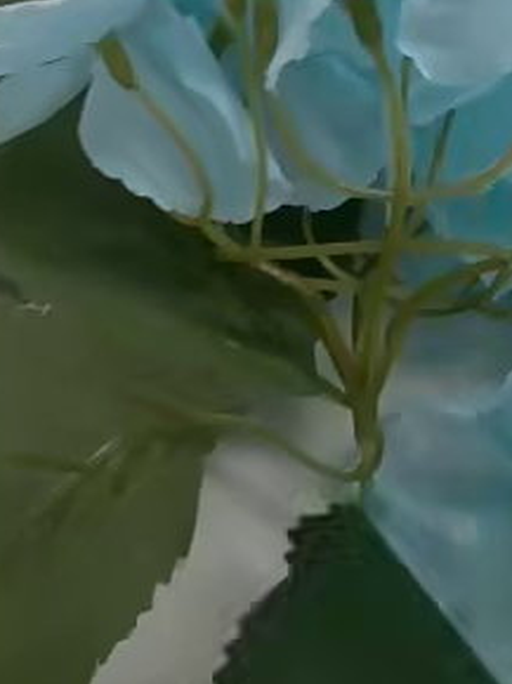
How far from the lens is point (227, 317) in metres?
0.187

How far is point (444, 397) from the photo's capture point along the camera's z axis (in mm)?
212

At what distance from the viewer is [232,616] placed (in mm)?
196

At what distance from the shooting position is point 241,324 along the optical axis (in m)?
0.188

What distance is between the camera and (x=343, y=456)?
20.4cm

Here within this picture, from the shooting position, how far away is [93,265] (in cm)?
17.8

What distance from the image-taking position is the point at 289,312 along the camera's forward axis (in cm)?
19.0
